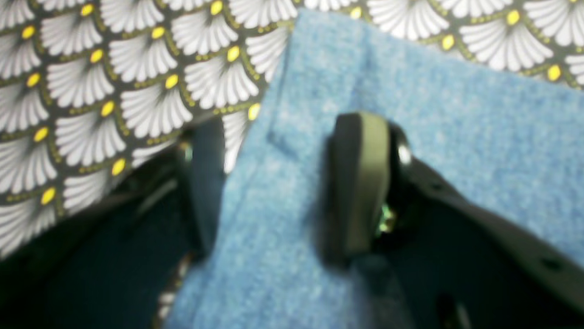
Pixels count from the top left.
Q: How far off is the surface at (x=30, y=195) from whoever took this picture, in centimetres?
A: 12.5 centimetres
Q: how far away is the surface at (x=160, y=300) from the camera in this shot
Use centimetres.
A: 10.9 centimetres
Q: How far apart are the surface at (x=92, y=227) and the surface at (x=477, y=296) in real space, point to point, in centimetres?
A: 7.7 centimetres
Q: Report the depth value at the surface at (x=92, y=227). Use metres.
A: 0.065 metres
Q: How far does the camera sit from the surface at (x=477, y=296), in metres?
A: 0.066 metres
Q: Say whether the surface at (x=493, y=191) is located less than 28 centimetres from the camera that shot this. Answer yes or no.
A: Yes
